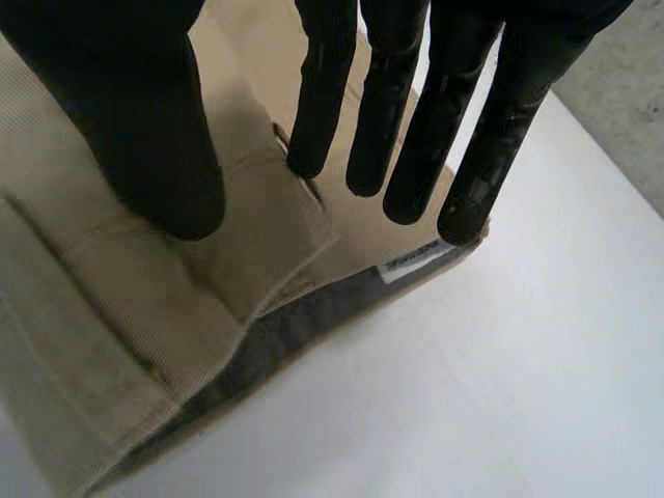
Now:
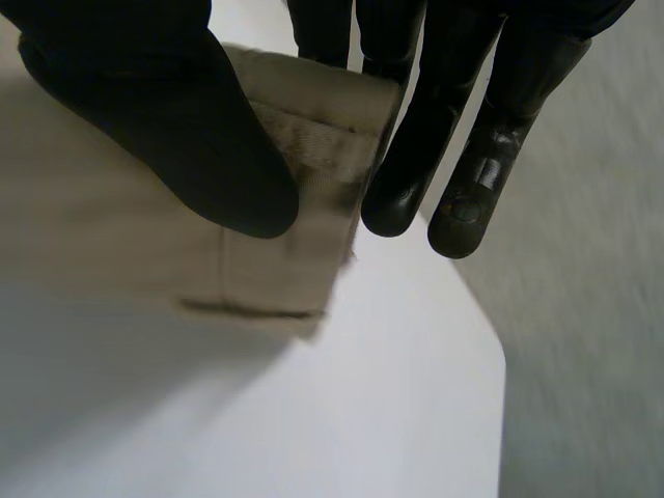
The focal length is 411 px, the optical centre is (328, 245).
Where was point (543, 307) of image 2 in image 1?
out of view
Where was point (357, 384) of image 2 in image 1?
out of view
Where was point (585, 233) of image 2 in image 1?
out of view
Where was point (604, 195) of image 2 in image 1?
out of view
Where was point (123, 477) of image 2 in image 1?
out of view
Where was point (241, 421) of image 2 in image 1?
out of view
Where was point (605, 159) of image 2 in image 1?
out of view
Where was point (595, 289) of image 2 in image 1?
out of view
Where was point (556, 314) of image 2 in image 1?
out of view
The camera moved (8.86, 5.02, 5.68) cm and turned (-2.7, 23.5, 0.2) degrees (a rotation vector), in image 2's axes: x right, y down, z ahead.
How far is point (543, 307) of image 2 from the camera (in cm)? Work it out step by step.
Same point in image 1: out of view, so can't triangulate
Estimated depth: about 64.2 cm
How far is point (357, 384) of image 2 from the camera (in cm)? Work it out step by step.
Same point in image 1: out of view, so can't triangulate
Estimated depth: about 30.5 cm
